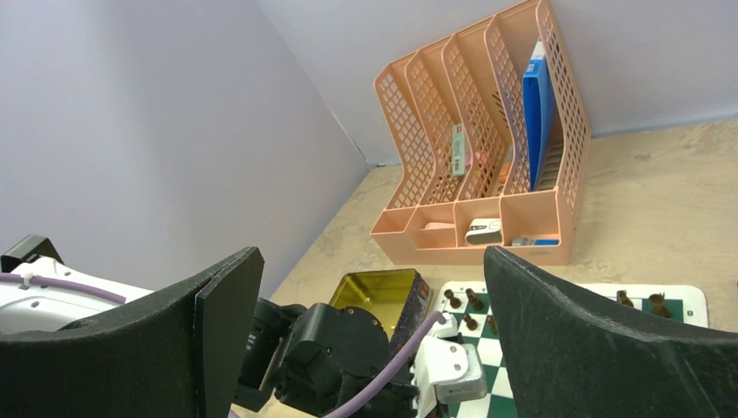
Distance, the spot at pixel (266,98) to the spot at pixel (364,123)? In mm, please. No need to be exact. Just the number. 264
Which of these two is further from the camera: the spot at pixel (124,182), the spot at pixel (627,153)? spot at pixel (124,182)
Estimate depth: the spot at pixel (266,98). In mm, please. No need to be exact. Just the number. 946
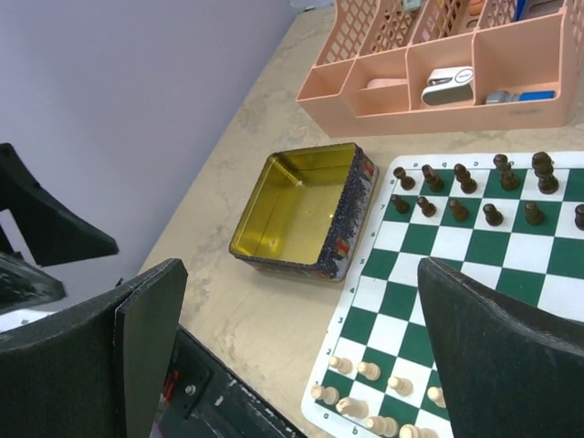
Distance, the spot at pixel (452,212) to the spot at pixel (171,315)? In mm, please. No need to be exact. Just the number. 355
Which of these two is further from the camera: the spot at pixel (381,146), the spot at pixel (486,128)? spot at pixel (381,146)
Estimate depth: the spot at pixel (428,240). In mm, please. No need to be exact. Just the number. 427
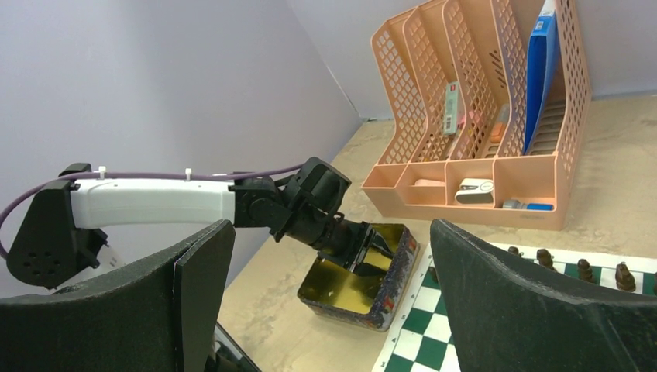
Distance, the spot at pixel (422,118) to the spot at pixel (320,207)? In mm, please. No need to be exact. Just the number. 443
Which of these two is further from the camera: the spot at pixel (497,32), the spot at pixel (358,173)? spot at pixel (358,173)
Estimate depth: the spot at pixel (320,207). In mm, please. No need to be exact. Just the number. 477
